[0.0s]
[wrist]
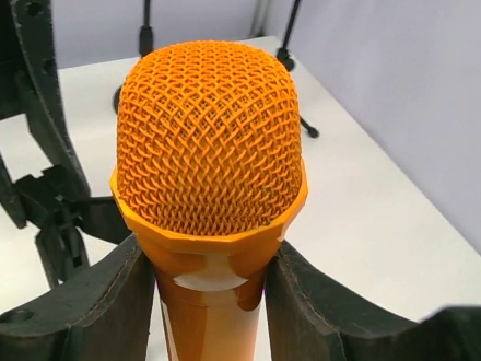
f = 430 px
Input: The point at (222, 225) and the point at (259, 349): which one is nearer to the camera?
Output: The point at (222, 225)
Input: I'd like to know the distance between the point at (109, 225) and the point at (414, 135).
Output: 620 mm
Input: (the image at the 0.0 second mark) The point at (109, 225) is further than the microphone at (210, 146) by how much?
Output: 145 mm
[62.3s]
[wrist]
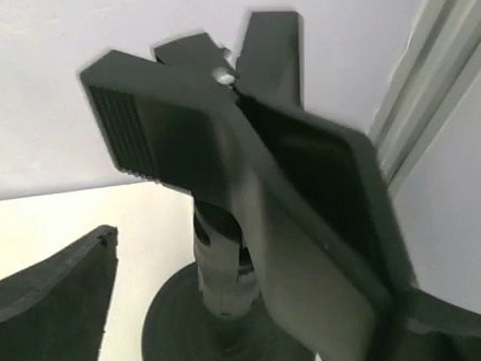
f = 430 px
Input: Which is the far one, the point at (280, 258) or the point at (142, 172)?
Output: The point at (142, 172)
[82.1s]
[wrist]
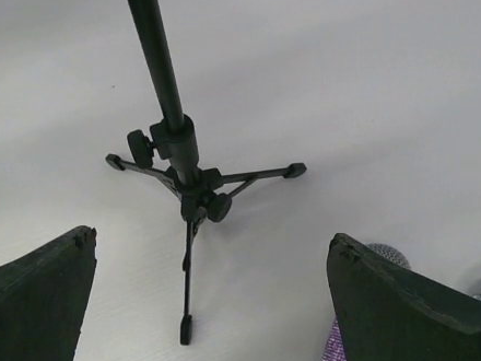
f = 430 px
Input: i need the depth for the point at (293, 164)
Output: 382 mm
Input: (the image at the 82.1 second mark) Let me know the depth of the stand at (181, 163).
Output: 251 mm
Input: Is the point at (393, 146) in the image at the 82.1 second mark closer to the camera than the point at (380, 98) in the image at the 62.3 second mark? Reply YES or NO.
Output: NO
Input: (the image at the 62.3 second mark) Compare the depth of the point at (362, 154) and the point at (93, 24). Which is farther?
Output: The point at (93, 24)
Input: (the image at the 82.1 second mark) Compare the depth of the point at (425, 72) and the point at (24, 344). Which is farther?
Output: The point at (425, 72)
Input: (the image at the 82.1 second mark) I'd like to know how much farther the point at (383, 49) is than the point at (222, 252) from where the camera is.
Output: 84 mm
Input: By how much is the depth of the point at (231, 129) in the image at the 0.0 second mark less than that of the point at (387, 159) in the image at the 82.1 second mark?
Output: 310 mm
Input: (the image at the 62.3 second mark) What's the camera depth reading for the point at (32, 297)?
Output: 84 mm
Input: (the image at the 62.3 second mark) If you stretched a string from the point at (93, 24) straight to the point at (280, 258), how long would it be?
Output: 188 mm
